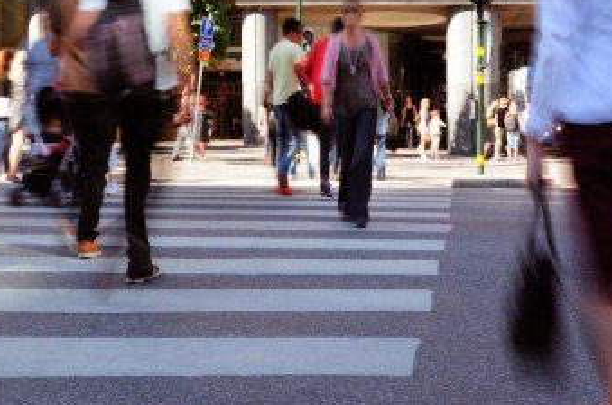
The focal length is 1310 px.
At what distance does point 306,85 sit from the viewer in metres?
14.9

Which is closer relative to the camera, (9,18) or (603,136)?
(603,136)

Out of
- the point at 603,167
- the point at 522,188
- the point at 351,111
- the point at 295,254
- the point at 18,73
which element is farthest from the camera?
the point at 522,188

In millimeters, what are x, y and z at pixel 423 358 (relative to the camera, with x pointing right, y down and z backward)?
(491, 655, -5554)

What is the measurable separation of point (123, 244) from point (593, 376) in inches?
208

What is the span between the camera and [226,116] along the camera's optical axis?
4839cm

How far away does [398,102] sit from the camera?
4402 cm

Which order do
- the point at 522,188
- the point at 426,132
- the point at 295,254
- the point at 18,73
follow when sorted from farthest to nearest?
the point at 426,132
the point at 522,188
the point at 18,73
the point at 295,254

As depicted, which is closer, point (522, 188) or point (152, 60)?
point (152, 60)

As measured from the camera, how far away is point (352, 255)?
9200 mm

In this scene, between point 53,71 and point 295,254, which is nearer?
point 295,254

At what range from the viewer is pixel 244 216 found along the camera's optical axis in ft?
41.1

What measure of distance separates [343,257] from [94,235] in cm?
172

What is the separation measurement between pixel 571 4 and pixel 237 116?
44908 mm

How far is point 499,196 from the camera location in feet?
55.5

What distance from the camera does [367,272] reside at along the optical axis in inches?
328

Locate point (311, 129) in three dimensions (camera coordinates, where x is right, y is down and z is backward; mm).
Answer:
(57, -808, -14548)

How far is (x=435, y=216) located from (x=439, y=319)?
6.48 metres

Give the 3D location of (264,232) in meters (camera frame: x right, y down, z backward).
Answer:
(-0.34, 0.25, -10.83)

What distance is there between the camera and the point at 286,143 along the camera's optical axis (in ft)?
51.5

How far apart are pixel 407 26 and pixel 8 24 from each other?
1262 centimetres

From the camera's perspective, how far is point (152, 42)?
7.12m

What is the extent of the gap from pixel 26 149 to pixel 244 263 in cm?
569
